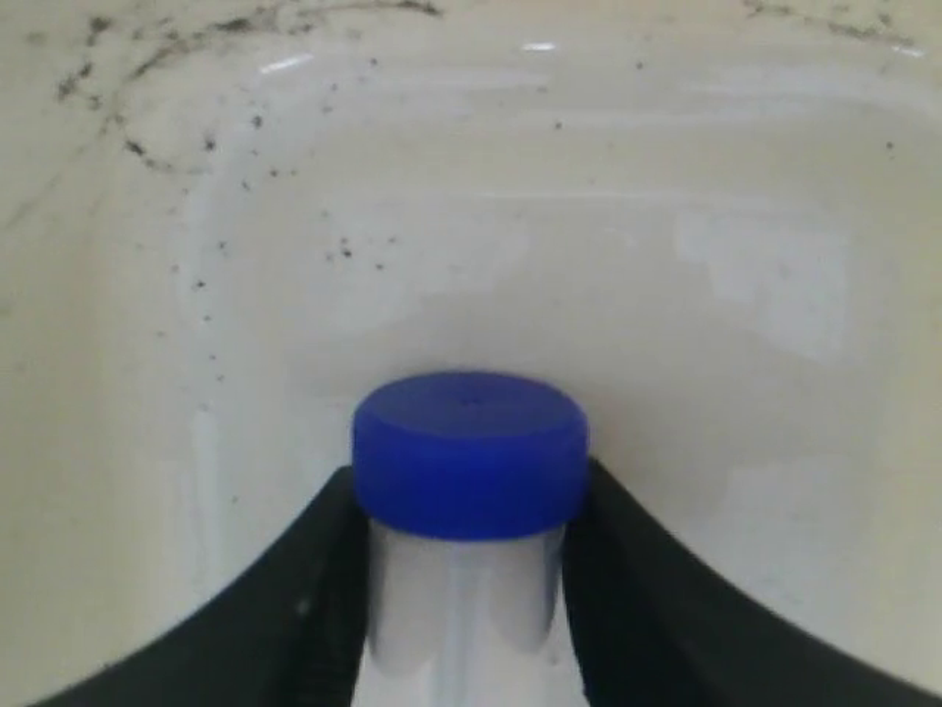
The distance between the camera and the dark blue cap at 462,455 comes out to 3.6 inches.
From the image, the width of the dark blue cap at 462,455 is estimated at 1.3 inches.
